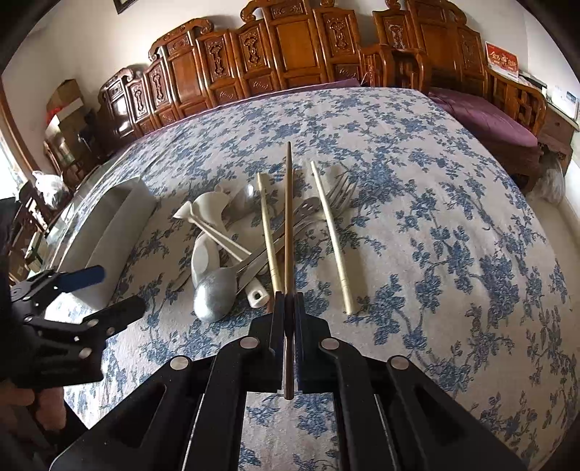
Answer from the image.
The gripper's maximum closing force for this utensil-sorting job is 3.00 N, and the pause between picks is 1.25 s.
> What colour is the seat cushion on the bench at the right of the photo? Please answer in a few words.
Dark purple or maroon
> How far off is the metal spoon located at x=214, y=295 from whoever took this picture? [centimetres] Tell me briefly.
Roughly 17.1 cm.
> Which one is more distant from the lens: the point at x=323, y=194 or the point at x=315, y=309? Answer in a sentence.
The point at x=323, y=194 is the farther one.
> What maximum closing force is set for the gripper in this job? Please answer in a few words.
3.00 N
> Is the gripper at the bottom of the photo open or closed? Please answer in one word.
Closed
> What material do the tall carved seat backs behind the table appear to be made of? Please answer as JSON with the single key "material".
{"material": "wood"}
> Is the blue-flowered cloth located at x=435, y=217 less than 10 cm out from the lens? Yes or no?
no
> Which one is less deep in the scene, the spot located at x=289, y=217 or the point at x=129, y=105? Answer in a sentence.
The spot located at x=289, y=217 is nearer the lens.
